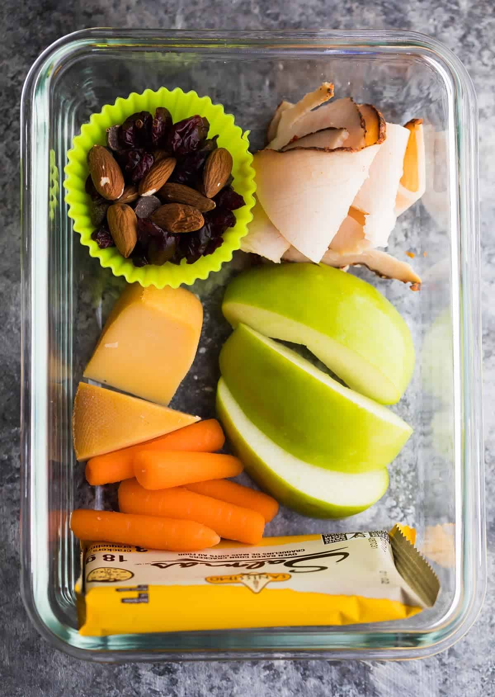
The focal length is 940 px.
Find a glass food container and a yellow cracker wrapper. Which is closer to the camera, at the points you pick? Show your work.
Glass food container: at (431, 316), depth ≈ 35.9 cm
Yellow cracker wrapper: at (254, 584), depth ≈ 32.0 cm
Depths: 32.0 < 35.9
Answer: yellow cracker wrapper
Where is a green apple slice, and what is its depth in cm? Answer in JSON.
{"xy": [329, 323], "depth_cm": 33.6}
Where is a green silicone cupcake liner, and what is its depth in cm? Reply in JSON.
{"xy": [177, 114], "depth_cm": 33.5}
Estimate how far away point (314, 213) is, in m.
0.332
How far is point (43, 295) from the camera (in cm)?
33.1
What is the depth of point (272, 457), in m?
0.343
